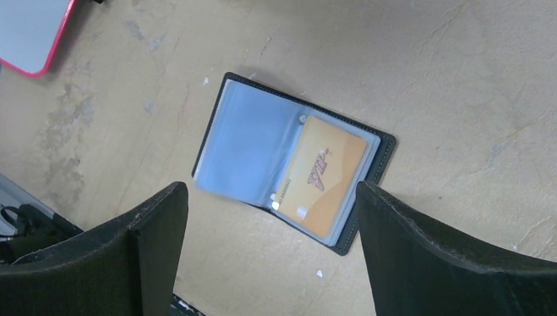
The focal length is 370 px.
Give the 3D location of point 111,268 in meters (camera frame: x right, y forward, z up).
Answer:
(-0.037, 0.081, -0.024)

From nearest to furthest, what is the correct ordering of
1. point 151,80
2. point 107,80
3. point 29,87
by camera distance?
point 151,80
point 107,80
point 29,87

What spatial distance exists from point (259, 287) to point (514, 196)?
22.0 cm

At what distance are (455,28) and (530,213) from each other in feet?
0.443

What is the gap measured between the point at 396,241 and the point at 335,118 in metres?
0.202

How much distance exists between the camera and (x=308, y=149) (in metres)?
0.301

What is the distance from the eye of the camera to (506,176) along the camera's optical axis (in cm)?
24.6

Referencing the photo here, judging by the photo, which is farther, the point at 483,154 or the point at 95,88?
the point at 95,88

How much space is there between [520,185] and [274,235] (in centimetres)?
19.3

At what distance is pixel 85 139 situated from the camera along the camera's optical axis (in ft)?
1.509

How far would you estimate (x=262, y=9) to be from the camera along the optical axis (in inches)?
13.12

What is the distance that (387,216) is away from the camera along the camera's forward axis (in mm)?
110

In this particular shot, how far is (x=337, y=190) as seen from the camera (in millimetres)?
290

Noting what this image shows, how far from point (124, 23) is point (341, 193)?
1.060ft

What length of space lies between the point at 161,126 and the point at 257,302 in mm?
206

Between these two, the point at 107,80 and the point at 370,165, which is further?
the point at 107,80

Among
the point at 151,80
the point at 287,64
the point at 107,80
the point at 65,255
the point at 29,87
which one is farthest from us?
the point at 29,87

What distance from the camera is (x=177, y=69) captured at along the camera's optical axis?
0.384 metres

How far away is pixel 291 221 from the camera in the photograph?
31.1 centimetres

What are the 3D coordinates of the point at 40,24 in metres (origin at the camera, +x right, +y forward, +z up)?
(-0.294, 0.443, 0.165)

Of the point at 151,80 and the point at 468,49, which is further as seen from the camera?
the point at 151,80

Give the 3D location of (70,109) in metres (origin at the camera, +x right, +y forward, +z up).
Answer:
(-0.273, 0.475, 0.063)

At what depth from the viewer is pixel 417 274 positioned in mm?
87
